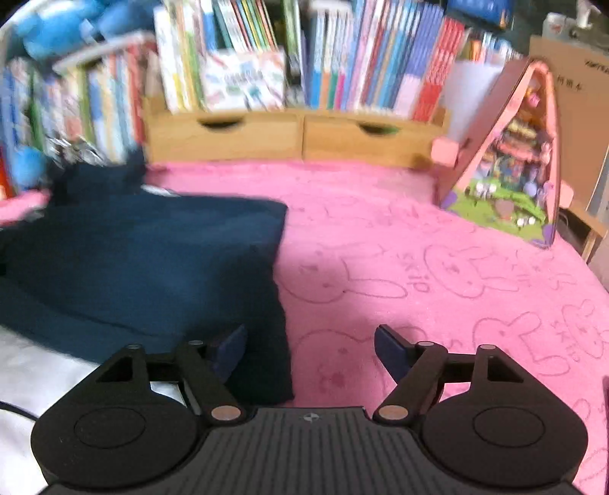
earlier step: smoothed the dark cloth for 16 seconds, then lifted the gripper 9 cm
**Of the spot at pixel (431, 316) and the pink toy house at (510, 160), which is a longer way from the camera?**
pink toy house at (510, 160)

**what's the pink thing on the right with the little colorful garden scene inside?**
it looks like a toy playset shaped like a little house.

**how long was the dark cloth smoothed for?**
it was smoothed for 16 seconds.

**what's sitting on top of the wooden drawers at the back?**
a row of books

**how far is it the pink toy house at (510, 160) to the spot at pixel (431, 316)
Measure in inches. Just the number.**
9.2

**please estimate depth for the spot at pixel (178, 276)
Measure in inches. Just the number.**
7.3

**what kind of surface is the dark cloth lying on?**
a pink cover with bunny drawings

